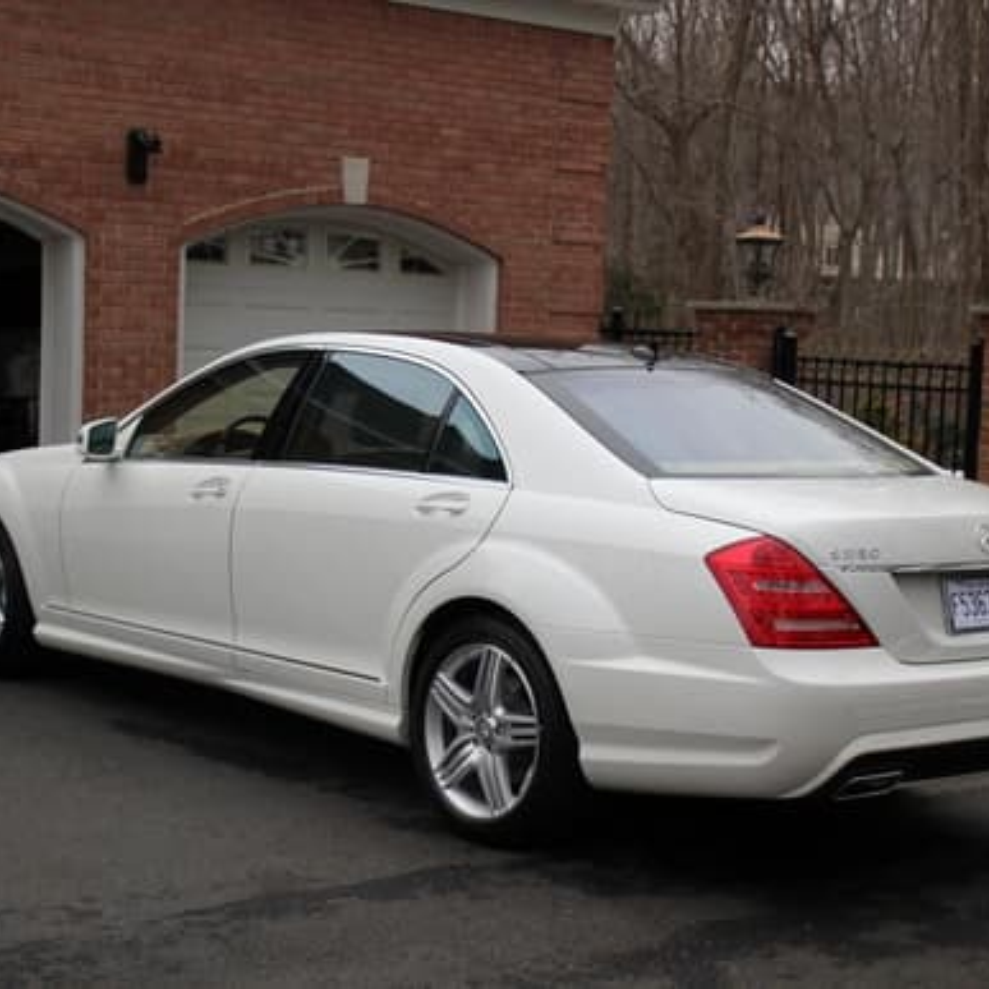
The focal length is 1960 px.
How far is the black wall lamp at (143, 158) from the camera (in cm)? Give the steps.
Opposite edges: (143, 127), (140, 186)
Real span ≈ 38.7 cm
Span in the image = √((143 - 140)² + (186 - 127)²) = 59 px
Distance = focal length × real span / span in the image = 1960 × 38.7 / 59 = 1285.6 cm
